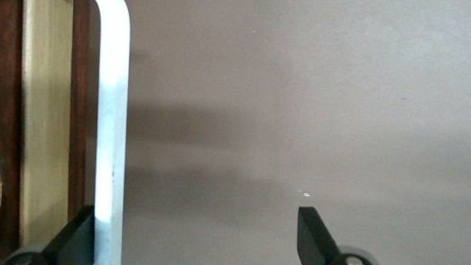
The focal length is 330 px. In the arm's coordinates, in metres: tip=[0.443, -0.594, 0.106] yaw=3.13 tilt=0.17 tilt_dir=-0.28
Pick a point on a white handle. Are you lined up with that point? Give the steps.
White handle: at (112, 137)
Spot straight below the gripper: (231, 166)
Offset right in the picture ≈ -0.025 m
Offset up in the picture ≈ 0.050 m
Picture right, in the arm's axes = (cos(yaw), sin(yaw)) = (cos(3.13), sin(3.13)) = (-1.000, 0.012)
Picture up, in the arm's axes = (-sin(yaw), cos(yaw)) = (-0.012, -1.000)
Move = offset right * picture right + offset up * picture up = -0.025 * (-1.000, 0.012) + 0.050 * (-0.012, -1.000) = (0.024, -0.050) m
Target = tip + move = (0.443, -0.594) + (0.024, -0.050) = (0.467, -0.644) m
Distance to move = sqrt(0.024^2 + (-0.050)^2) = 0.055 m
Lined up (within 0.02 m)? 0.055 >= 0.02, so no
